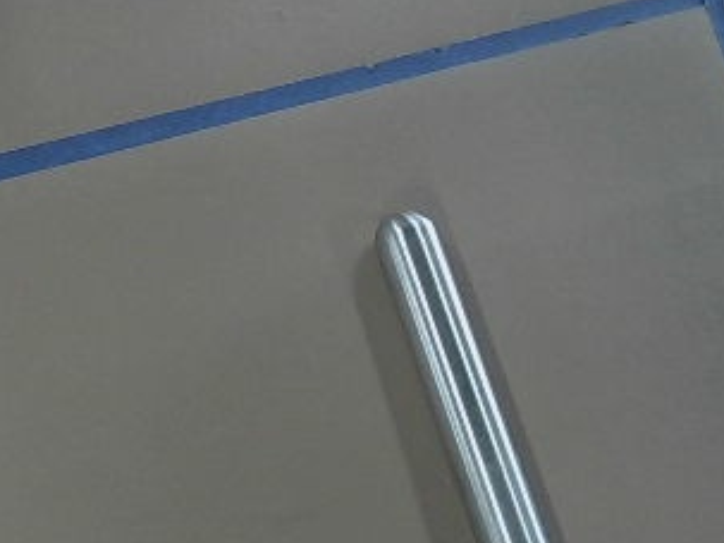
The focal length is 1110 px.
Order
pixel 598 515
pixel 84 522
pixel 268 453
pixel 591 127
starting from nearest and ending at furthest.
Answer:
pixel 84 522 < pixel 268 453 < pixel 598 515 < pixel 591 127

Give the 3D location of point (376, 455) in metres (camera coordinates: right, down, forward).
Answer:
(0.005, 0.069, 0.418)

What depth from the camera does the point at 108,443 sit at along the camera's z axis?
38.8 centimetres

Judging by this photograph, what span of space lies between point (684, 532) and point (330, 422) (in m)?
0.15

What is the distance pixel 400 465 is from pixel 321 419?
35mm

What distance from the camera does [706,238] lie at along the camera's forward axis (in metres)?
0.48

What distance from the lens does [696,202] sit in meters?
0.48

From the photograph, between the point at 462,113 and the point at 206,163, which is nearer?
the point at 206,163

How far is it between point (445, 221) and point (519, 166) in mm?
42

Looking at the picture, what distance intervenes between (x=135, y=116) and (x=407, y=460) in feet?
0.54

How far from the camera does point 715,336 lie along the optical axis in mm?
473

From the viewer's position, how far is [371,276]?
0.43 metres

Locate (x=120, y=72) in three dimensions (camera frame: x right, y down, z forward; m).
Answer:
(-0.091, -0.075, 0.417)

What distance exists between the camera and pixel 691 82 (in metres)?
0.49

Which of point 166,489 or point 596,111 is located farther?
point 596,111

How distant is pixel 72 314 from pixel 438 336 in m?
0.14

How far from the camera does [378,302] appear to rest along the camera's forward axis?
43.0 centimetres

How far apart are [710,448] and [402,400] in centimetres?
13.3

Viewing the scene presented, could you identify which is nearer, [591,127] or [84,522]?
[84,522]

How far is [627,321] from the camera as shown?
462 mm

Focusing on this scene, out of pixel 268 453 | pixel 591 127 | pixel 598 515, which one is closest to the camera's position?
pixel 268 453

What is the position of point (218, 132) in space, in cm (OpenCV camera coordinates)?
(-5.5, -5.3, 42.4)

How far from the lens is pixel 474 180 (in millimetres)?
453
